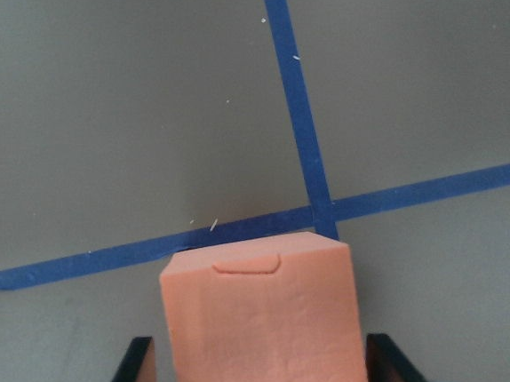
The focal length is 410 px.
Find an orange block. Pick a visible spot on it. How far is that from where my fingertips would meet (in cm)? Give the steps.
Where the fingertips would meet: at (258, 350), depth ≈ 16.0 cm
Orange block: at (262, 311), depth ≈ 12.8 cm
Ahead = object depth - fingertip depth = 12.8 - 16.0 = -3.2 cm
Right of the fingertips ≈ -0.1 cm
Down from the fingertips ≈ -2.4 cm
Distance = √(ahead² + right² + down²) = √((-3.2)² + (-0.1)² + (-2.4)²) = 4.0 cm
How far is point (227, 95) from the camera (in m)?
0.19
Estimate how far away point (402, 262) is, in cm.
18.8
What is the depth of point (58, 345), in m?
0.19
